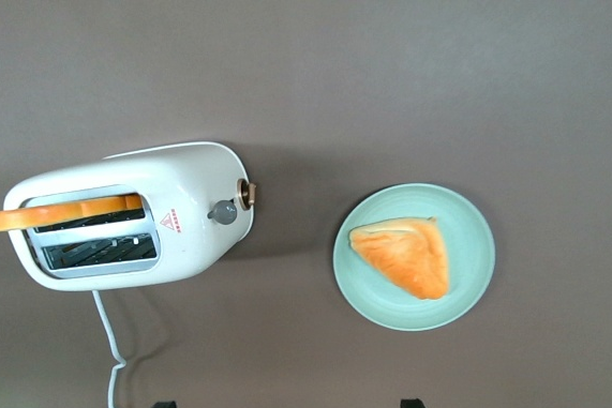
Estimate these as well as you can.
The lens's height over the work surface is 528 millimeters.
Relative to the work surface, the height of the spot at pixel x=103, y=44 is 0 millimeters.
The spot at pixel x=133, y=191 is 160 millimeters above the work surface.
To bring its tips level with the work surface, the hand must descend 402 millimeters.
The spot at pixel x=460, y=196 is 18 millimeters above the work surface.
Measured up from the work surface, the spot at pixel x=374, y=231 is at 23 millimeters.
